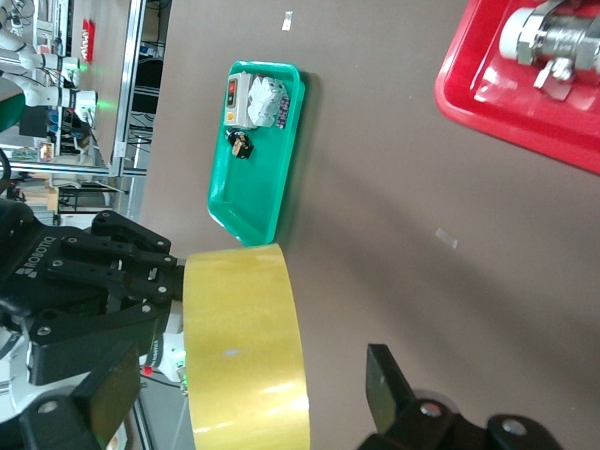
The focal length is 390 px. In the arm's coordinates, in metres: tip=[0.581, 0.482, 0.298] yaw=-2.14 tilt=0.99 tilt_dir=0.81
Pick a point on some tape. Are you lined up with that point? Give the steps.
Tape: at (245, 345)
Where the gripper would land, going straight down: (257, 352)
Offset right in the image ≈ 0.007 m, after correcting for the viewing angle (in raw pixels, the point is left of the landing spot)
Offset up in the image ≈ 0.006 m
Image right, in the arm's axes = (cos(yaw), sin(yaw)) = (cos(-2.14), sin(-2.14)) = (-0.539, -0.842)
Image up, in the arm's axes = (-sin(yaw), cos(yaw)) = (0.842, -0.539)
Move = offset right × image right + offset up × image up = 0.007 × (-0.539, -0.842) + 0.006 × (0.842, -0.539) = (0.001, -0.009) m
Target = tip + move = (0.581, 0.482) + (0.001, -0.009) = (0.582, 0.473) m
Distance to move = √(0.001² + (-0.009)²) = 0.009 m
Lined up (within 0.02 m)? 0.009 < 0.02, so yes
